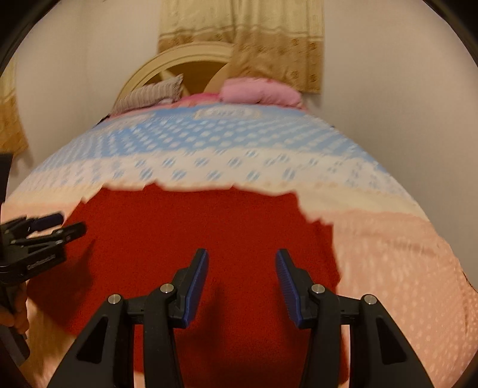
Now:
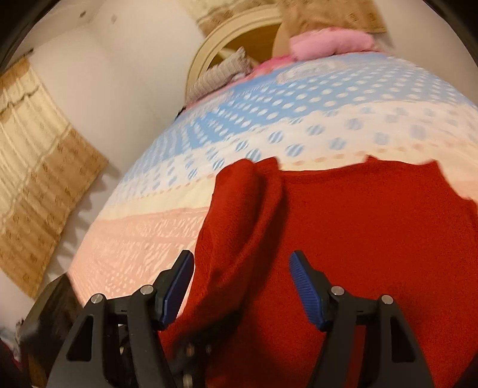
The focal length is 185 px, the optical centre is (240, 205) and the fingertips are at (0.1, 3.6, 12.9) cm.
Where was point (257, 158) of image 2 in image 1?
[148, 176]
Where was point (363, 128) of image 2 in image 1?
[240, 166]
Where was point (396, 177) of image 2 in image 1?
[252, 203]
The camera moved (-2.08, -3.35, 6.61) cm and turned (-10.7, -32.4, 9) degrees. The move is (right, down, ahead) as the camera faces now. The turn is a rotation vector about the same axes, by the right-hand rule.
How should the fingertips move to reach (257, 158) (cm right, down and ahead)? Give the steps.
Match in image 1: (148, 176)
Lens distortion: too large to triangulate
Estimated depth ≈ 29.8 cm
Right of the camera ≈ 2.8 cm
Down from the camera ≈ -7.9 cm
From the fingertips = (right, down, depth) − fingertips = (2.8, -7.9, 29.8) − (0.1, 3.6, 12.9) = (2.7, -11.5, 16.9) cm
Between the fingers? no
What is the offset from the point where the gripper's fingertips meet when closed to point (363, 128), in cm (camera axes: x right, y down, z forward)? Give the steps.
Match in image 1: (240, 166)
Lens distortion: too large to triangulate
Estimated depth ≈ 22.1 cm
Right of the camera ≈ 19.2 cm
Down from the camera ≈ -12.1 cm
From the fingertips = (right, down, depth) − fingertips = (19.2, -12.1, 22.1) − (0.1, 3.6, 12.9) = (19.1, -15.7, 9.2) cm
Between the fingers? no
